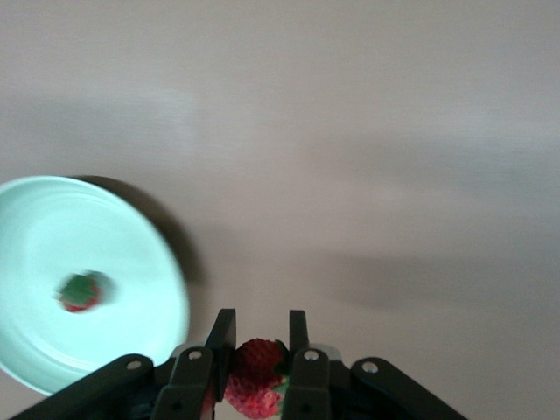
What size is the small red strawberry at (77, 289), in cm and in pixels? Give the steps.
True span: about 2.9 cm
Edge pixels: (73, 276), (84, 309)
Span in pixels = sqrt((84 - 73)^2 + (309 - 276)^2) = 35 px
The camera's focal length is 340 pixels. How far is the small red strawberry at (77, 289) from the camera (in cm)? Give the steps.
Distance from the camera = focal length * true span / span in pixels = 340 * 2.9 / 35 = 28.2 cm
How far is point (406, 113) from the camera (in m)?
0.24
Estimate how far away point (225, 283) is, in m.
0.28
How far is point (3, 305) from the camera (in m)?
0.30
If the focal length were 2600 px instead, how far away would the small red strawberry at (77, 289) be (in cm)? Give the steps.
Distance from the camera = focal length * true span / span in pixels = 2600 * 2.9 / 35 = 215.4 cm
